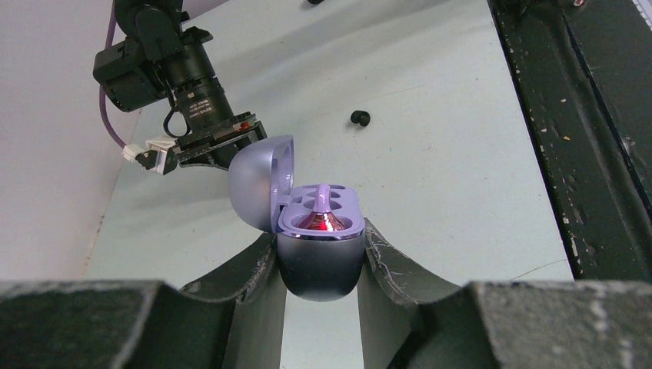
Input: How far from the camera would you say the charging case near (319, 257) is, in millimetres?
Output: About 95mm
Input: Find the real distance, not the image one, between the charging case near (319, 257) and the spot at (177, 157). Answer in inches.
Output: About 14in
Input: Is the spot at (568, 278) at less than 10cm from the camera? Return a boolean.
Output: False
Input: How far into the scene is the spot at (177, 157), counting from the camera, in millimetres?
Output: About 405mm
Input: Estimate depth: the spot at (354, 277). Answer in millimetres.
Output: About 102mm
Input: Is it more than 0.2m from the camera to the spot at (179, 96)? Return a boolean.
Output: True
